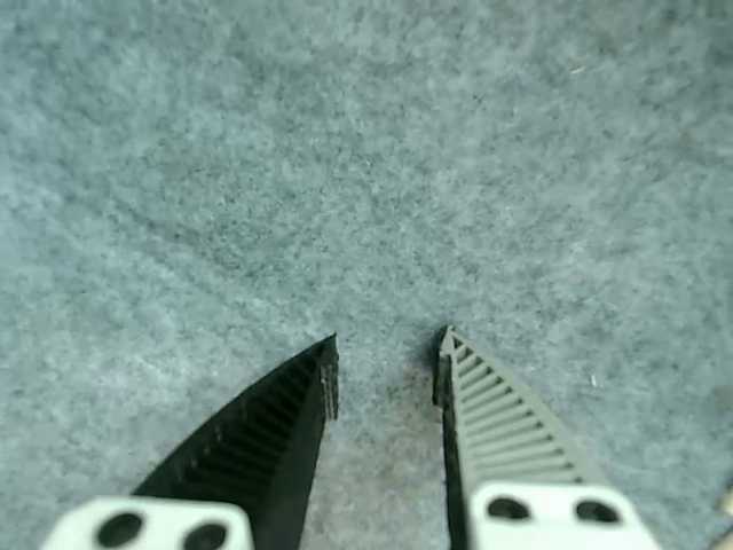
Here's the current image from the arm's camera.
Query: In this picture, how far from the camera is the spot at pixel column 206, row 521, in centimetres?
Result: 6.9 centimeters
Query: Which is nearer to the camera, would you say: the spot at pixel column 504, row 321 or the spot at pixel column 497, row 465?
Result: the spot at pixel column 497, row 465
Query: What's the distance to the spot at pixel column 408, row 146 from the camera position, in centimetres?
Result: 11.6 centimeters
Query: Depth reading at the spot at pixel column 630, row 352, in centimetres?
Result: 12.6 centimeters
